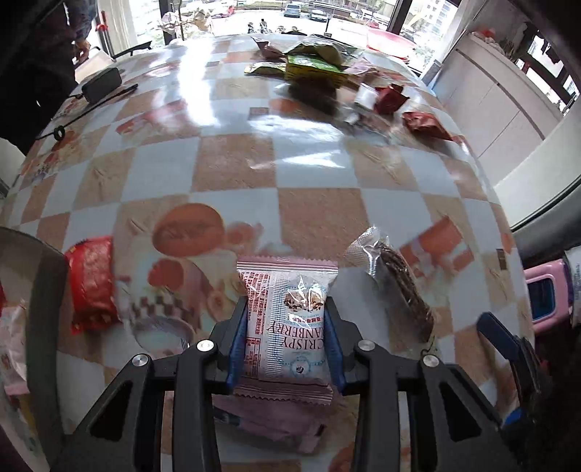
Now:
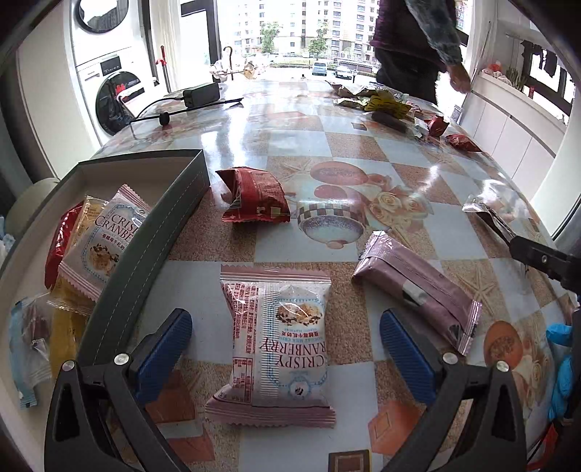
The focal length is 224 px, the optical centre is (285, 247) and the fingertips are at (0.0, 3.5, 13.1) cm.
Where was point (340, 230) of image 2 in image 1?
[168, 337]
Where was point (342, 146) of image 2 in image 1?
[212, 166]
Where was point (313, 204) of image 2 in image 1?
[144, 298]
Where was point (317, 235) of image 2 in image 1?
[146, 343]
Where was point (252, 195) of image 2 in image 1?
[81, 303]
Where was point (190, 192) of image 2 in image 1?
[44, 294]
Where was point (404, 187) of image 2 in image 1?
[279, 247]
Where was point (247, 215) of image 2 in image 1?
[86, 324]
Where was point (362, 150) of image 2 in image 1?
[240, 169]
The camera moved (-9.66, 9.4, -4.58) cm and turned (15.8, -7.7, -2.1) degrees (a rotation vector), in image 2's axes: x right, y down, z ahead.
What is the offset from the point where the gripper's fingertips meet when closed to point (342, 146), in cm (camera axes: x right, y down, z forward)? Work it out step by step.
Match in image 1: (212, 166)
Lens distortion: too large to triangulate
Depth ≈ 22.4 cm
Right of the camera ≈ 6.4 cm
Down from the camera ≈ -11.2 cm
Offset = (right, down, depth) − fingertips = (6.4, -11.2, 22.4) − (0.0, 3.5, 13.1) = (6.4, -14.7, 9.3) cm
Would closing now pinch that exact spot? no
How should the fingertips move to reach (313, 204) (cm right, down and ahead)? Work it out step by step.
Match in image 1: (144, 298)
Lens distortion: noticeable, but triangulation still works here
Without the rotation = (144, 298) rotated by (-15.8, 7.7, 2.1) degrees = (169, 357)
Parallax in y = 357 − 204 = 153 px
Pixels from centre = 357 − 247 = 110 px
Depth = (focal length × move down − pixels from centre × move ahead) / parallax = (224 × 9.4 − 110 × (-4.58)) / 153 = (2105.6 − (-503.8)) / 153 = 2609.4 / 153 = 17.1 cm
Right of the camera = (x − centre x) × depth / focal length = (313 − 285) × 17.1 / 224 = 2.1 cm
Down from the camera = (y − centre y) × depth / focal length = (204 − 247) × 17.1 / 224 = -3.3 cm
Offset = (right, down, depth) − fingertips = (2.1, -3.3, 17.1) − (0.0, 3.5, 13.1) = (2.1, -6.8, 4.0) cm
Would closing now pinch that exact spot? no
